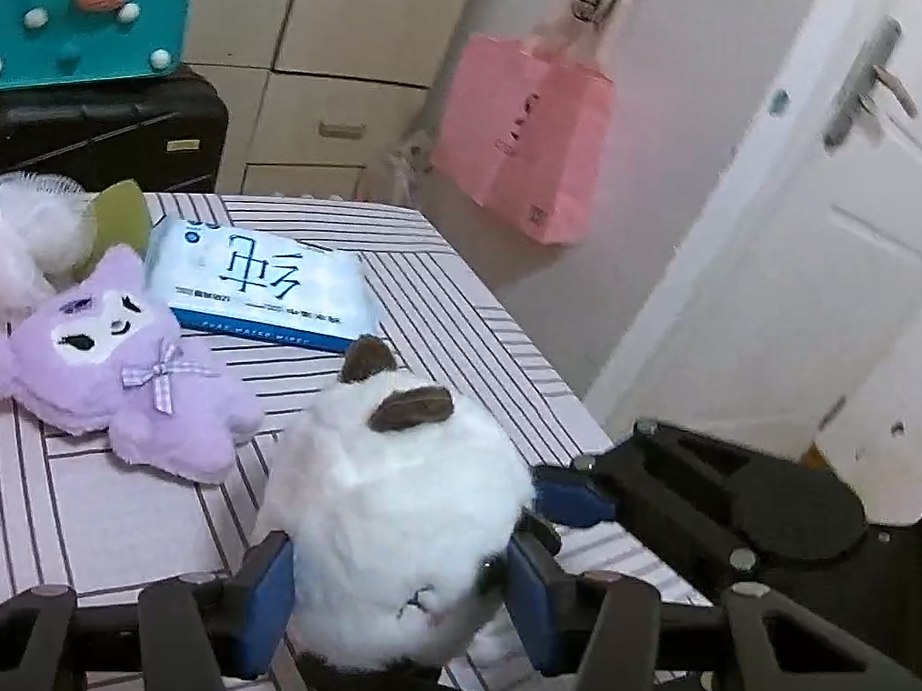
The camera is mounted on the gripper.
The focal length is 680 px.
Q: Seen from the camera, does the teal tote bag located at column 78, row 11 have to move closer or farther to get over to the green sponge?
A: closer
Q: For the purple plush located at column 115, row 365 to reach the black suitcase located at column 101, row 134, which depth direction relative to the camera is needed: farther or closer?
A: farther
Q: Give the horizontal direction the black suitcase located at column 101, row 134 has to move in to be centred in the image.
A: right
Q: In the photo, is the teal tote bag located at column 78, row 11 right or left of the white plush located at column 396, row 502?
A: left
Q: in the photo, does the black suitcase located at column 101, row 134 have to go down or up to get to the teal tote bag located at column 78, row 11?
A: up
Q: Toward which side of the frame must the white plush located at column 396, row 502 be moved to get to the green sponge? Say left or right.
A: left
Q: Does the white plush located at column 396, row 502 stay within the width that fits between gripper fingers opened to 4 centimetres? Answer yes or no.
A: no
